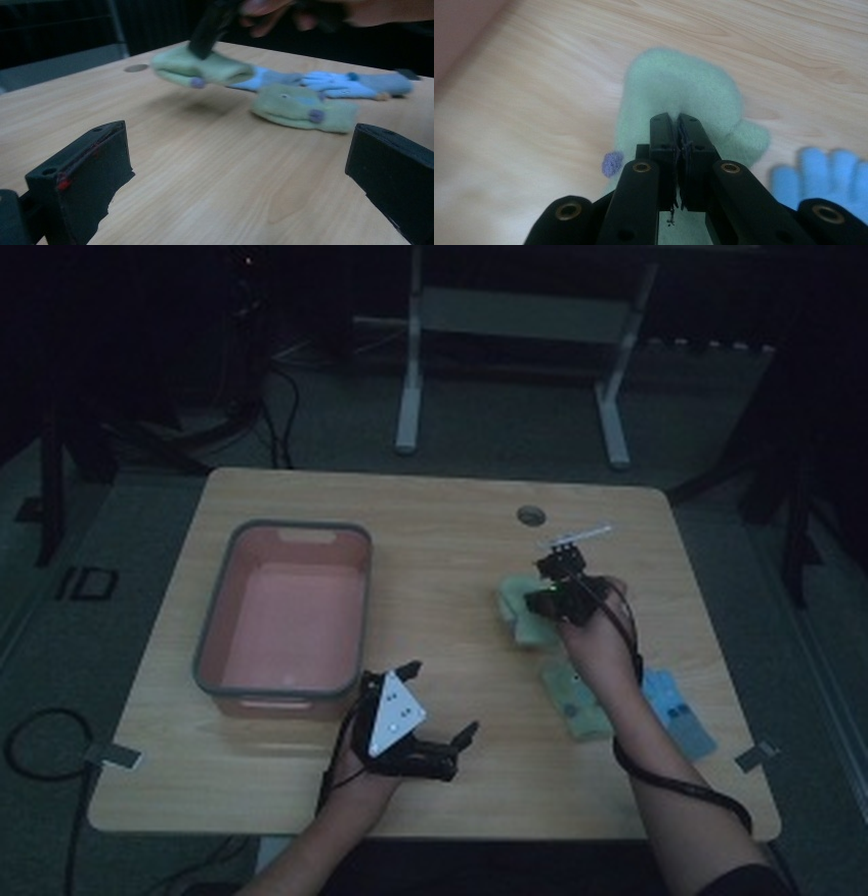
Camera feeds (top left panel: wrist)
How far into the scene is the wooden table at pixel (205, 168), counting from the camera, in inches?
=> roughly 8 in
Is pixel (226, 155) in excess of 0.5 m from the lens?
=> no
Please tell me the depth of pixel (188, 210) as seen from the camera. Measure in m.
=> roughly 0.17 m
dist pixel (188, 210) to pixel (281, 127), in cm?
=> roughly 14 cm
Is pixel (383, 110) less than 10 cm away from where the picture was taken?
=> no
